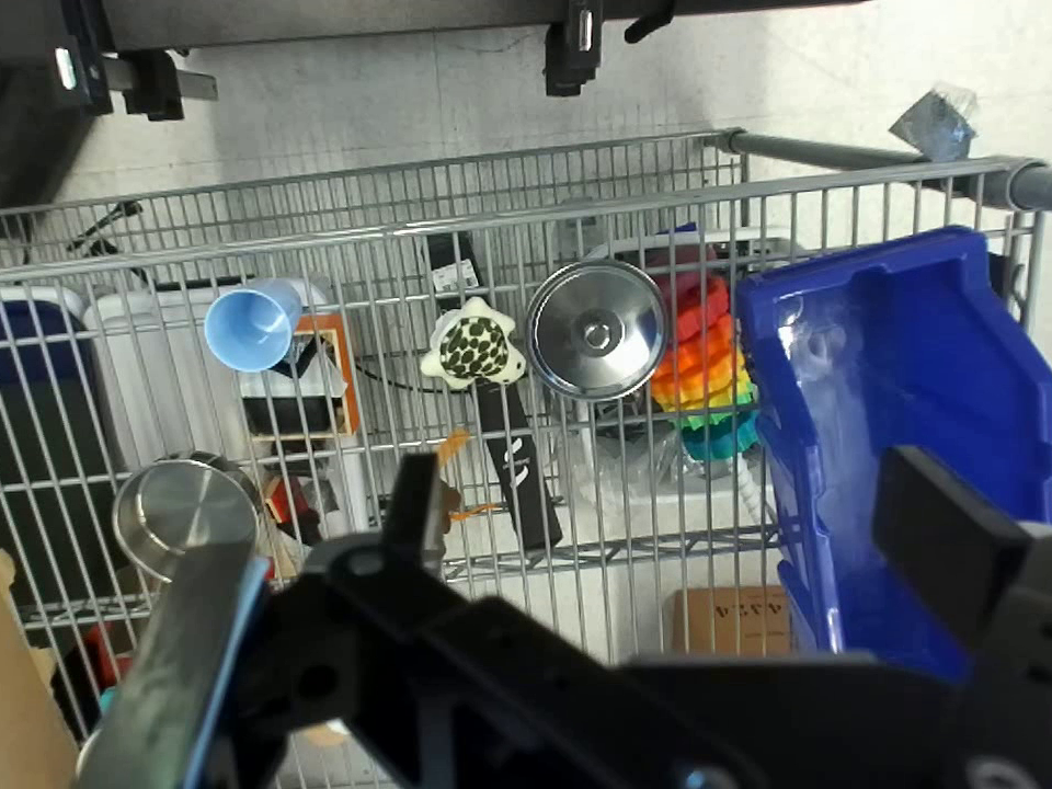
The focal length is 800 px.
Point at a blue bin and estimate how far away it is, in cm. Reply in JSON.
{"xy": [925, 362], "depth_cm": 51.2}
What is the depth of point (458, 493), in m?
1.152
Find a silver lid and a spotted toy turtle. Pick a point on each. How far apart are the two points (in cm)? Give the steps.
Silver lid: pixel (598, 328), depth ≈ 53.2 cm
Spotted toy turtle: pixel (475, 343), depth ≈ 52.6 cm
Gap across the image ≈ 8.2 cm
Depth gap = 53.2 − 52.6 = 0.6 cm
Distance = √(gap across the image² + depth gap²) = √(8.2² + 0.6²) = 8.2 cm
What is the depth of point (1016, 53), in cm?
118.0
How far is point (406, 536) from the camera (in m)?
0.124
